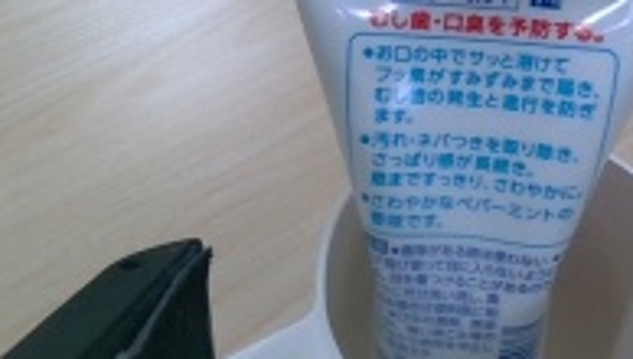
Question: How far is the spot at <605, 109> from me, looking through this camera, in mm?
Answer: 104 millimeters.

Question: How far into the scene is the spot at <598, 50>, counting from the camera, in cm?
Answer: Roughly 10.3 centimeters.

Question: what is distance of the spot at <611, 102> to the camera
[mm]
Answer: Its depth is about 104 millimeters.

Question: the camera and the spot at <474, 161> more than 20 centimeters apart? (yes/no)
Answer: No

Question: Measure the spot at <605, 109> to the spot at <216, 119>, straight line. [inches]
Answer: I get 7.9 inches.

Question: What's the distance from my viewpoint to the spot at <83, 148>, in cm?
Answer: The spot at <83, 148> sits about 28.0 centimeters away.

